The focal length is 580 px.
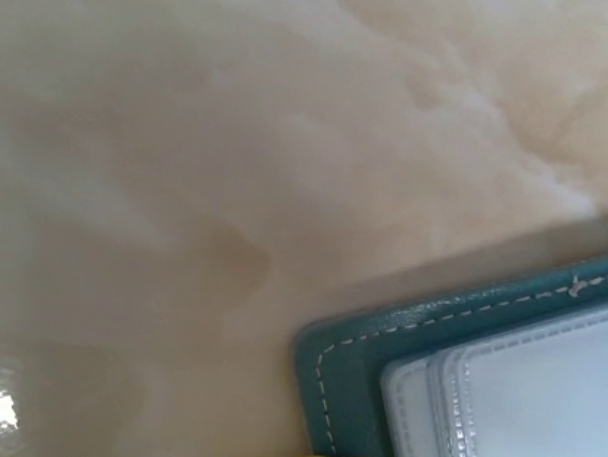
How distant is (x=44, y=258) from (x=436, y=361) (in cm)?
5.7

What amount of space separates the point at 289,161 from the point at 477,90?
0.029 metres

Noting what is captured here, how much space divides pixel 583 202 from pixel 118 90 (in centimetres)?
7.1

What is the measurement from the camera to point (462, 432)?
8.7 centimetres

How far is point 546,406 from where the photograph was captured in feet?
0.294

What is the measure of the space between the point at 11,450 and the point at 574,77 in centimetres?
9.9

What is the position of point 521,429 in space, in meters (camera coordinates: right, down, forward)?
(0.035, 0.032, 0.089)

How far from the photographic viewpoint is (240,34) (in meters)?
0.077

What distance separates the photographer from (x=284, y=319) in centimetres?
8.6

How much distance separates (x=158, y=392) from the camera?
8.4 cm

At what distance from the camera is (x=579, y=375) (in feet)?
0.294

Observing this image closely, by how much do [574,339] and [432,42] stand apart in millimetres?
50

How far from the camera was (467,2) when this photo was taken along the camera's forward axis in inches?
3.23

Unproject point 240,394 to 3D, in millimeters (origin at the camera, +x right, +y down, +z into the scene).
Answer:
(-10, 25, 87)

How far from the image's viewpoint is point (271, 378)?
0.286ft

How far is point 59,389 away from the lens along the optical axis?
0.267 feet

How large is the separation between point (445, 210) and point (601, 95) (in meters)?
0.030

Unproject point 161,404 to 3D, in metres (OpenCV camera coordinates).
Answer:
(-0.021, 0.026, 0.085)
